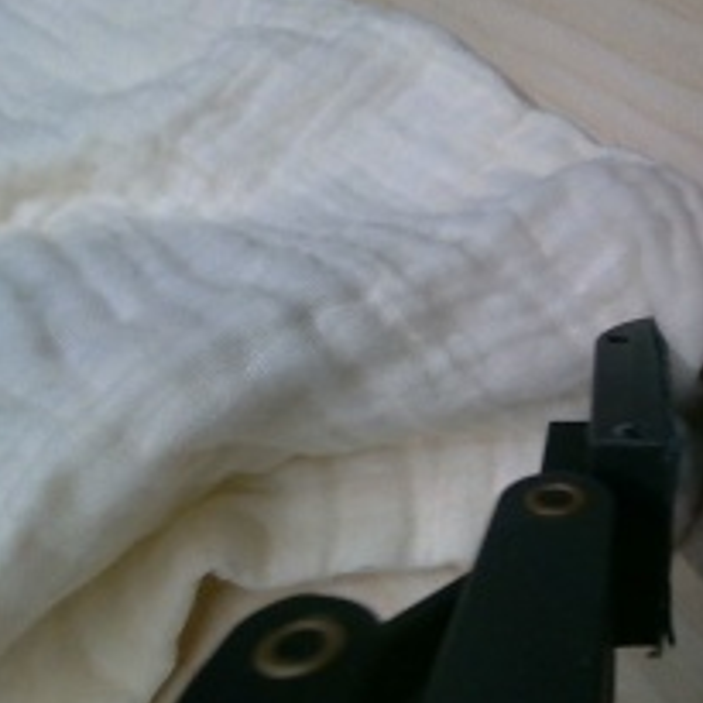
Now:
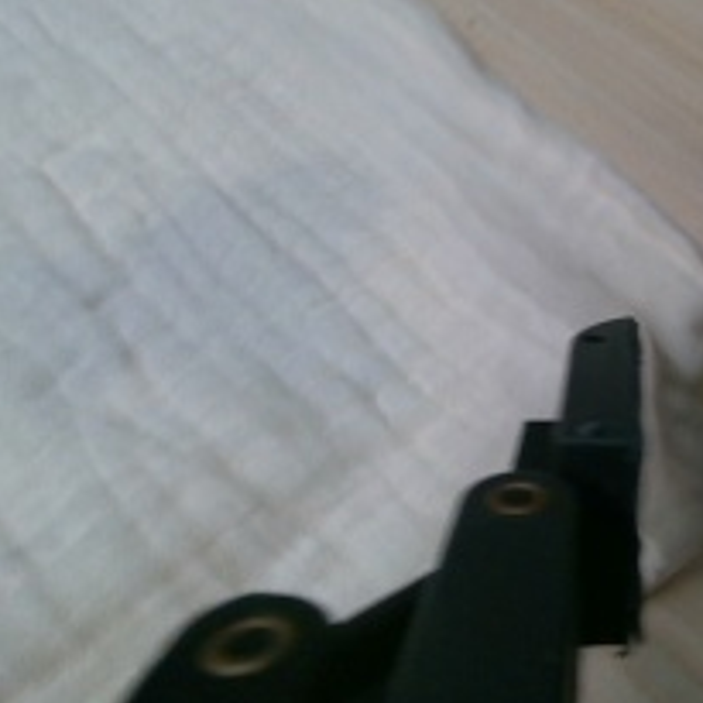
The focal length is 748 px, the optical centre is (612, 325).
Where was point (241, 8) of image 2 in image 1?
out of view
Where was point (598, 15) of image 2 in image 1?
out of view
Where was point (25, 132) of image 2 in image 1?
[250, 22]
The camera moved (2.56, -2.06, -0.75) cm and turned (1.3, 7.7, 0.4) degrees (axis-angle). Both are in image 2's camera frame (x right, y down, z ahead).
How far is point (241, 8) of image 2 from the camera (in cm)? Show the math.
Match in image 1: out of view, so can't triangulate
Depth ≈ 17.5 cm
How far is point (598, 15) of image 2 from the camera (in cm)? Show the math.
Match in image 1: out of view, so can't triangulate
Depth ≈ 17.3 cm
